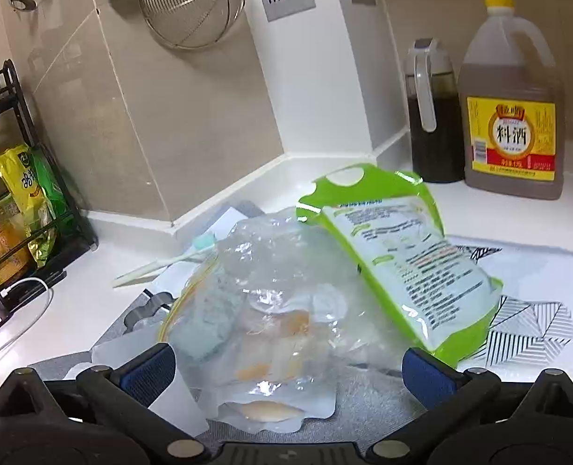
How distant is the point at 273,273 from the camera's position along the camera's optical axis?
0.235m

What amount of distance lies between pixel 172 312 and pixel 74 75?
368mm

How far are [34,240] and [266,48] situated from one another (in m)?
0.505

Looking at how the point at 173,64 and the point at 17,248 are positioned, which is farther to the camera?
the point at 17,248

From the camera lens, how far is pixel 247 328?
0.217 m

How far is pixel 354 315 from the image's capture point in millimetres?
212

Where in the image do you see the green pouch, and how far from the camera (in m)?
(399, 258), 0.209 m

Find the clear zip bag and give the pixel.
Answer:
[273,299]

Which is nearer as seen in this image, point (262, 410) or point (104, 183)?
point (262, 410)

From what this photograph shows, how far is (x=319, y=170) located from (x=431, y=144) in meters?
0.169

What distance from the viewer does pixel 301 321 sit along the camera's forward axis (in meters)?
0.206

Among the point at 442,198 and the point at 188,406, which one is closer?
the point at 188,406

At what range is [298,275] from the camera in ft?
0.739

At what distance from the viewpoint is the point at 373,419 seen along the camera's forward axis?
18.4 centimetres

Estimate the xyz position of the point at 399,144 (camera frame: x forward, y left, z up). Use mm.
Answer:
(502, -171, 137)

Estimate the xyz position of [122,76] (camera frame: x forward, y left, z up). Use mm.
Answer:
(329, 179, 176)

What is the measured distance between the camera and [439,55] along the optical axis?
0.389 meters

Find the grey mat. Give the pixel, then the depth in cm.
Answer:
(366, 402), 19.5 cm

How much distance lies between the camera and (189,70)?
1.292 ft

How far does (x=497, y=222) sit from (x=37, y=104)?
0.774m
